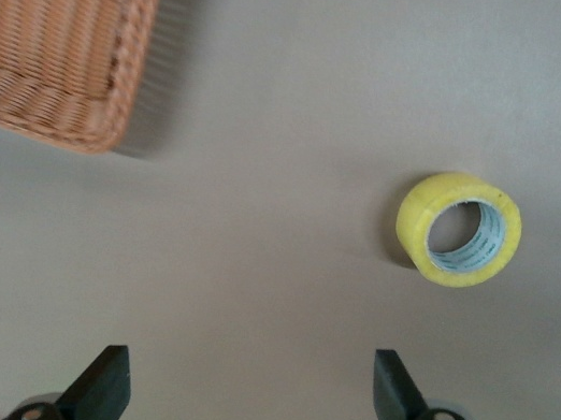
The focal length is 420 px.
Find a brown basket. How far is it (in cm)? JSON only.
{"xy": [40, 32], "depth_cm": 38.1}
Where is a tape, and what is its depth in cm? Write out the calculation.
Position in the image: (466, 265)
Edge pixels: (415, 185), (500, 270)
Span in pixels = √((500 − 415)² + (270 − 185)²) = 120 px
Physical span ≈ 12.0 cm
Depth = focal length × physical span ÷ span in pixels = 420 × 12.0 ÷ 120 = 42.0 cm
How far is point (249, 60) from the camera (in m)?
0.396
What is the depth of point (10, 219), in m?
0.445
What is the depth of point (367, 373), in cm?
51.7
